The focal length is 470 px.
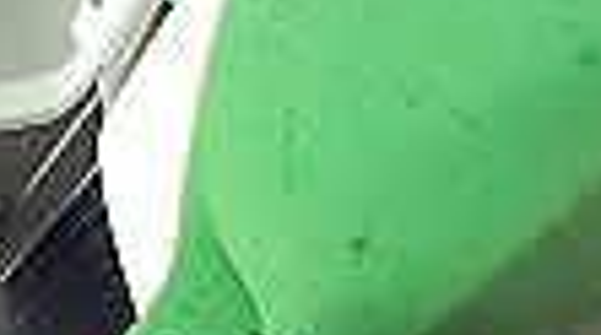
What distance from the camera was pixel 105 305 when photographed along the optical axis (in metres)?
0.912

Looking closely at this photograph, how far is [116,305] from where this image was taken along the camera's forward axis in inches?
35.18

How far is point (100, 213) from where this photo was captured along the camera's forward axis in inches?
35.88

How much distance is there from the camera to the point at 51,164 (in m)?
0.830

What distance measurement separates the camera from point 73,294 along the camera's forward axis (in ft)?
3.169

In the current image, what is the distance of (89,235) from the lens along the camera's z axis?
930 mm

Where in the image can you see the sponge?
(435, 137)
